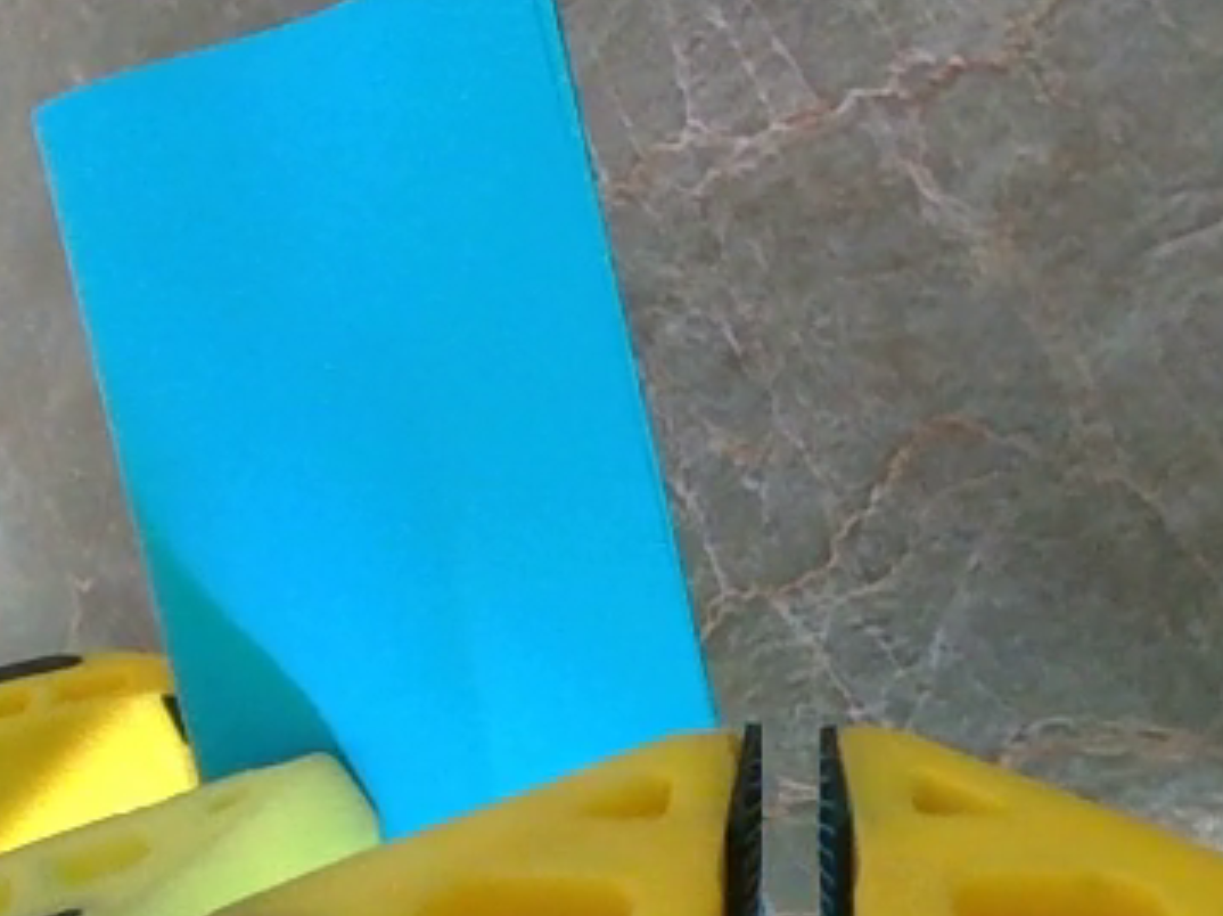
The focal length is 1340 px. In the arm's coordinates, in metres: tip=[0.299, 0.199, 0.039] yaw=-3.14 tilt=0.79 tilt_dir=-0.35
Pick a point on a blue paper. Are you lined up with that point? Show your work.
Blue paper: at (333, 220)
Going straight down, the gripper lands at: (990, 675)
Error right in the picture: about -0.089 m
Error up in the picture: about 0.029 m
Picture right, in the arm's axes = (cos(yaw), sin(yaw)) = (cos(-3.14), sin(-3.14)) = (-1.000, -0.002)
Picture up, in the arm's axes = (-sin(yaw), cos(yaw)) = (0.002, -1.000)
Move = error right * picture right + error up * picture up = -0.089 * (-1.000, -0.002) + 0.029 * (0.002, -1.000) = (0.089, -0.029) m
New position = tip + move = (0.299, 0.199) + (0.089, -0.029) = (0.388, 0.170) m
Length of the move = sqrt(0.089^2 + (-0.029)^2) = 0.094 m
Lined up (within 0.02 m)? 0.094 >= 0.02, so no
